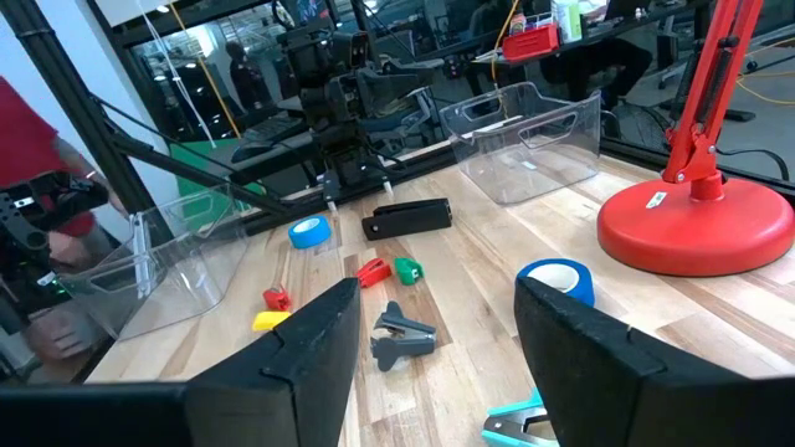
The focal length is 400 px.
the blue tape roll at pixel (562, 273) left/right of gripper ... right
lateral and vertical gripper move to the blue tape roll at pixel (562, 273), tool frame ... right by 12.4 cm, then down by 10.5 cm
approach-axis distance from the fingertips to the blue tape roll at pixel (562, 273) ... 21.1 cm
